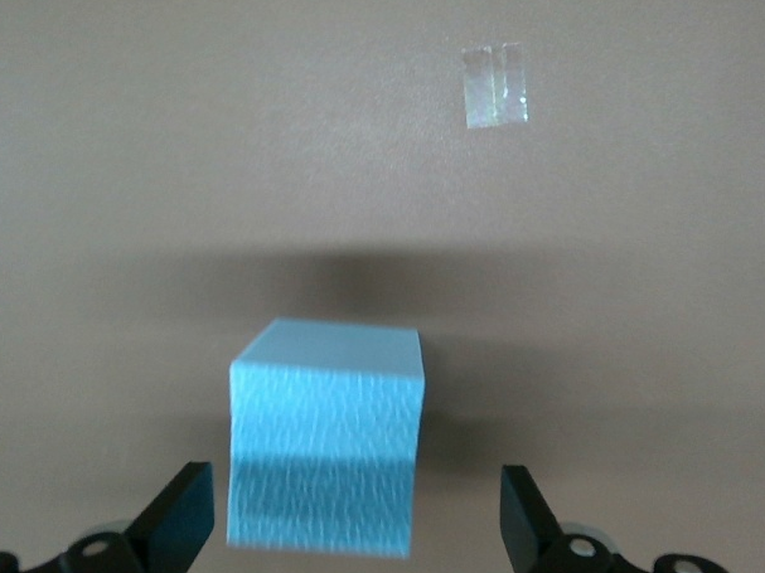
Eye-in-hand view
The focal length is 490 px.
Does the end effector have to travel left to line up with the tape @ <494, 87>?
No
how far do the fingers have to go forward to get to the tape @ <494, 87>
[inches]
1.5 inches more.
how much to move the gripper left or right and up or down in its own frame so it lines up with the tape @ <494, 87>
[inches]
It's 2.0 inches to the right and 5.5 inches up in the gripper's frame.
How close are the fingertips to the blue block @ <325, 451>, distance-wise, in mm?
26 millimeters from the fingertips.
